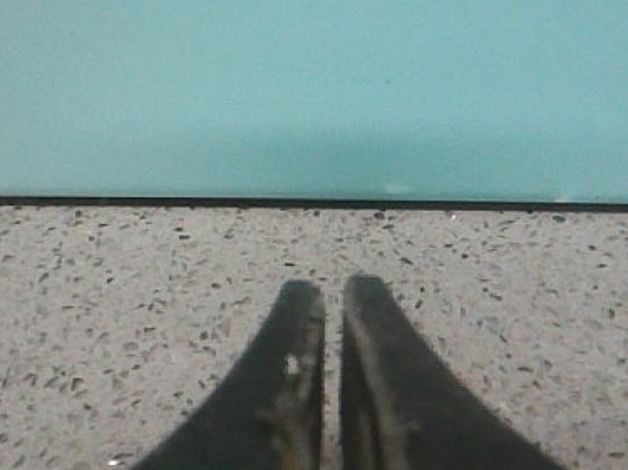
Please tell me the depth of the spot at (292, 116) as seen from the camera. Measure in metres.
0.187 metres
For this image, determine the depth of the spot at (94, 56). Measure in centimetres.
17.5 centimetres
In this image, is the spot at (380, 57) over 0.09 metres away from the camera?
Yes
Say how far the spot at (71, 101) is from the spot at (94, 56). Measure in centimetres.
1.4 centimetres
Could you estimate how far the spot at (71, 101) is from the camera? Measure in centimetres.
18.4 centimetres
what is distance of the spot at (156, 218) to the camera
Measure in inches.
8.1 inches
